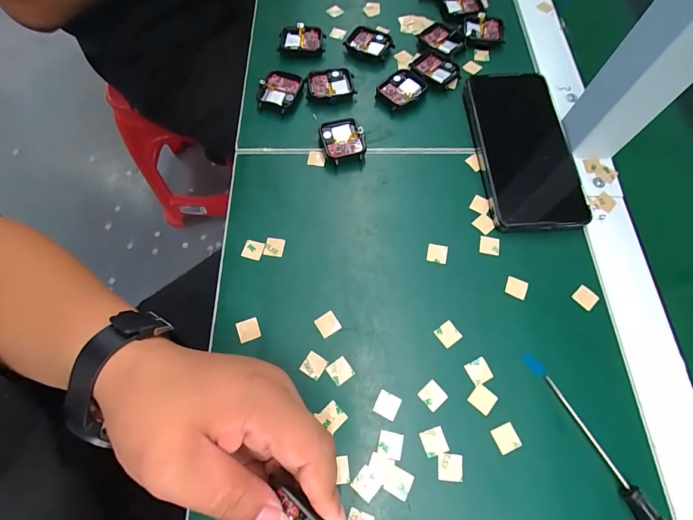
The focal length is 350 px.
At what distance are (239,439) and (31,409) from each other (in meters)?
0.167

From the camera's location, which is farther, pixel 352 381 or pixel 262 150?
pixel 262 150

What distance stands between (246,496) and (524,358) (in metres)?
0.199

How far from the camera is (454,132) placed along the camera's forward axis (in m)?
0.329

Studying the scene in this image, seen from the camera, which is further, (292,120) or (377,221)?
(292,120)

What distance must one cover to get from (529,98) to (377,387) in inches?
11.85

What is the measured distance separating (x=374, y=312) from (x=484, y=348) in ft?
0.276

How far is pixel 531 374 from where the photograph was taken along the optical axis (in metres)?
0.250

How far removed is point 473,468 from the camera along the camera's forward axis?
22.8 cm

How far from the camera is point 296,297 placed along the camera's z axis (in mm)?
273

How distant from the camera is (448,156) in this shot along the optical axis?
0.326 metres

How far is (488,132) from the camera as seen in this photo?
0.367m

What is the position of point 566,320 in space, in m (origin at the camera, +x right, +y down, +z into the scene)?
(0.166, 0.045, 0.268)

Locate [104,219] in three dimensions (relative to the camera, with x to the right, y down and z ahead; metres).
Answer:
(-0.776, -0.129, 1.140)

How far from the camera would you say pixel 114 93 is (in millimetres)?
713

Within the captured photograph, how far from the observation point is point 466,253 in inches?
11.34

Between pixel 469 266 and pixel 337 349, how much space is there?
12.3 cm

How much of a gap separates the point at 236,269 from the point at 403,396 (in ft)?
0.515

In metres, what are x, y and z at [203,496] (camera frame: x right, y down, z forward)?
(-0.066, 0.110, 0.165)

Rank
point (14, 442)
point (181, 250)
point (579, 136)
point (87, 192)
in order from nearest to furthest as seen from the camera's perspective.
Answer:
1. point (14, 442)
2. point (579, 136)
3. point (181, 250)
4. point (87, 192)

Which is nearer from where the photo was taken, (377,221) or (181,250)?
(377,221)

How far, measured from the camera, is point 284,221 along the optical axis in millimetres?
296

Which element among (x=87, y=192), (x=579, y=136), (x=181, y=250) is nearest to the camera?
(x=579, y=136)
